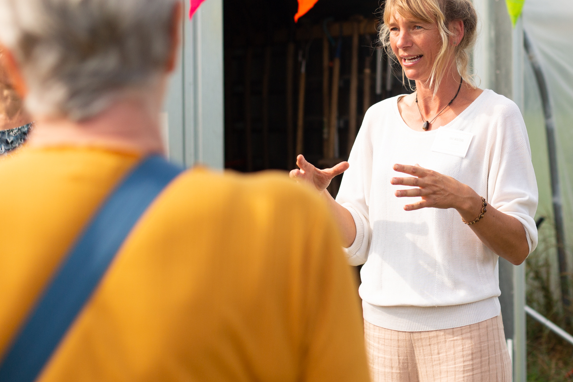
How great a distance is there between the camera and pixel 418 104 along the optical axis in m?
2.58

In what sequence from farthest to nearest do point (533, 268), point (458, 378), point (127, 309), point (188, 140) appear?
point (533, 268)
point (188, 140)
point (458, 378)
point (127, 309)

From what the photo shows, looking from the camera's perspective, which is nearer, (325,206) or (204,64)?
(325,206)

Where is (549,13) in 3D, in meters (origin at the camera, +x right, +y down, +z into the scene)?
(1.73, -1.16, 5.74)

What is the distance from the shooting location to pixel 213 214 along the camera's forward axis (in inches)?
34.8

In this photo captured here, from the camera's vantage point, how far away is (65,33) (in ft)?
2.88

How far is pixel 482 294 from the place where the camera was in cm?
236

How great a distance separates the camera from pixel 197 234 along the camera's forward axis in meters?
0.88

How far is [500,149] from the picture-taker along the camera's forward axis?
2365 millimetres

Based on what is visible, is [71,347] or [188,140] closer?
[71,347]

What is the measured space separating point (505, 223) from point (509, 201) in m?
0.10

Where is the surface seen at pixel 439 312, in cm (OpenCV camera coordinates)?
(40, 32, 235)

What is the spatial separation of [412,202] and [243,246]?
4.91 ft

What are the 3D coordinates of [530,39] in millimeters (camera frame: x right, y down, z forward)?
(1593, -986, 5737)

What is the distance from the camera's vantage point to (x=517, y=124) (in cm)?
239

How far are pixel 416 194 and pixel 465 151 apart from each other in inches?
11.4

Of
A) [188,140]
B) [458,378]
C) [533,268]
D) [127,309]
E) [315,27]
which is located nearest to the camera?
[127,309]

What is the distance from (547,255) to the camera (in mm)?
5867

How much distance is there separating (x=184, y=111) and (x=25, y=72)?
12.0 ft

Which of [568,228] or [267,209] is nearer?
[267,209]

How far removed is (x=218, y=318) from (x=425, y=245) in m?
1.59

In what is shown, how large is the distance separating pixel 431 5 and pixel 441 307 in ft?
2.75

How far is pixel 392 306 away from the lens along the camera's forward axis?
242 centimetres
